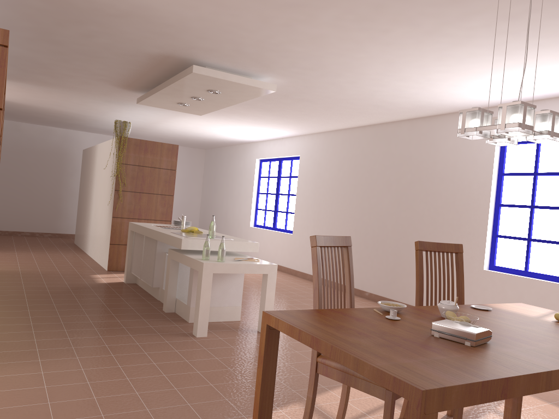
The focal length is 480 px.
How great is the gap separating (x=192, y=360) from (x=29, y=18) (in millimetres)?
2986

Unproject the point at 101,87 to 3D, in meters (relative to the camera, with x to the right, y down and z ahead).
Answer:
(-2.27, -1.57, 6.19)

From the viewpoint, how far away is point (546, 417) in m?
3.11

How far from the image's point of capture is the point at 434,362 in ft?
5.05

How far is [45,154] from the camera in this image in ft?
35.7

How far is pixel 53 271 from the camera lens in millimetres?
6657

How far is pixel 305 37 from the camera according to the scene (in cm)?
371

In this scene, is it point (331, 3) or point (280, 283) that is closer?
point (331, 3)

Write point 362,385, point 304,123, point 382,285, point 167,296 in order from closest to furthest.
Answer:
1. point 362,385
2. point 167,296
3. point 382,285
4. point 304,123

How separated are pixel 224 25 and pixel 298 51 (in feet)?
2.35

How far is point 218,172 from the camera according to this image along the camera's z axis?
1193 centimetres

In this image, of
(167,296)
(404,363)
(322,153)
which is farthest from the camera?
(322,153)

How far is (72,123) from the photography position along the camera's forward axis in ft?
32.8

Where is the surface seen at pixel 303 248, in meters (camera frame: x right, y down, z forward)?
(0.41, 0.68, 8.38)

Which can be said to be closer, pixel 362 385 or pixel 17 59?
pixel 362 385

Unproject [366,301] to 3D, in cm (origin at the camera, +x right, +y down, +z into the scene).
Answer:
(119, 126, 661)

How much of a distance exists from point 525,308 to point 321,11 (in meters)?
2.23

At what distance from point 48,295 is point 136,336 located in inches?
68.5

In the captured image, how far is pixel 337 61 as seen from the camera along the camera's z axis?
4243 mm

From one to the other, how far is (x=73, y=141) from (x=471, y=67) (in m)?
9.54

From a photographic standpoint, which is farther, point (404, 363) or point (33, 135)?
point (33, 135)

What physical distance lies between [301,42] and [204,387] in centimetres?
265

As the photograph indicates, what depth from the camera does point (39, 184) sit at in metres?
10.9
